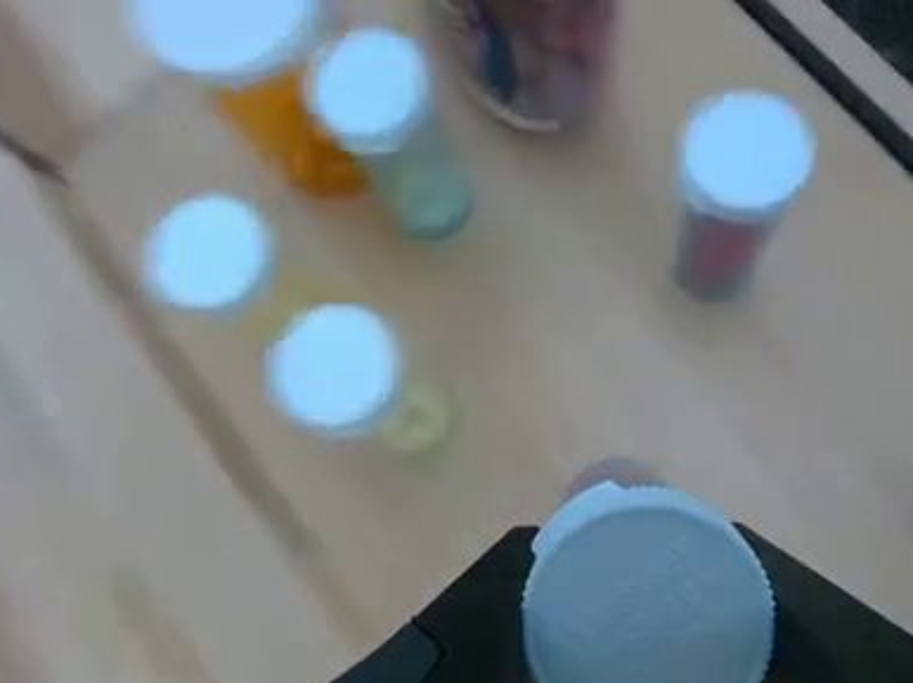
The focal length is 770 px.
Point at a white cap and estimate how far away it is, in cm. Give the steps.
Position in the image: (748, 138)
Opposite edges: (681, 143), (811, 169)
Size in pixels = sqrt((811 - 681)**2 + (169 - 143)**2) = 133 px
Actual size ~ 2.6 cm
Distance from the camera = focal length * actual size / size in pixels = 770 * 2.6 / 133 = 15.1 cm
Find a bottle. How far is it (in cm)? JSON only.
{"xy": [370, 79], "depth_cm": 16.5}
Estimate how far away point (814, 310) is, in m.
0.209
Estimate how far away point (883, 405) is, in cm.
20.3
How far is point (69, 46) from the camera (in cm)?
30.5
